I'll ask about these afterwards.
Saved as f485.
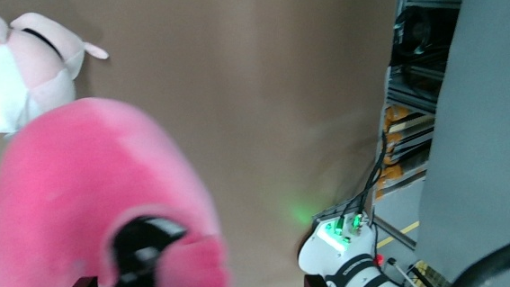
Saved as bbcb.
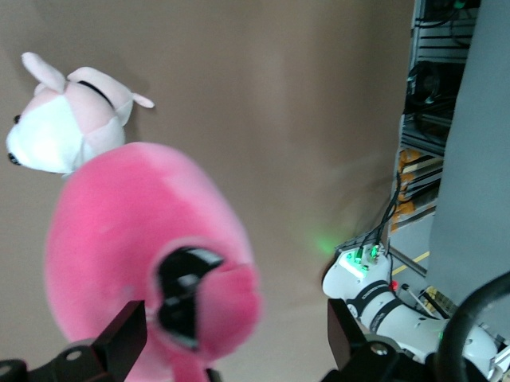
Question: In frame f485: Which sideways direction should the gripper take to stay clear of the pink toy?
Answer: Right

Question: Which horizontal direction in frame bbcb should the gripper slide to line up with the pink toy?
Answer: Left

